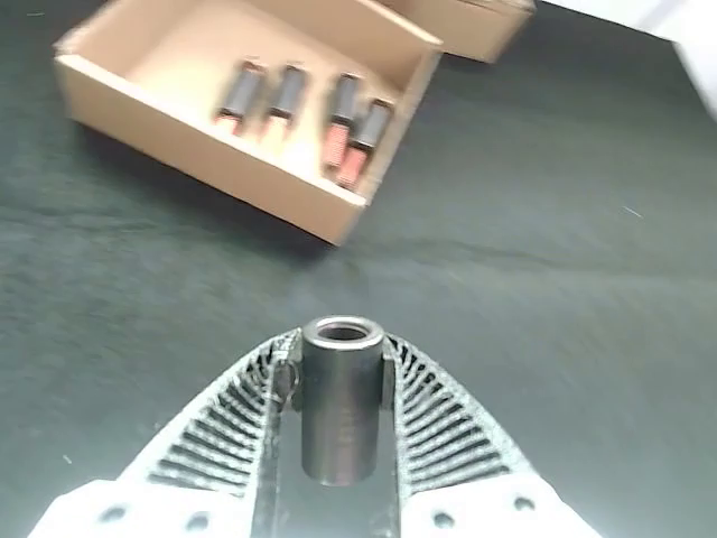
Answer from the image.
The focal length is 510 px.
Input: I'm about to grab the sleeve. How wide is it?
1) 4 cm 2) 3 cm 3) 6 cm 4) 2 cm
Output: 4
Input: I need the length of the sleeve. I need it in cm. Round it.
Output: 4 cm
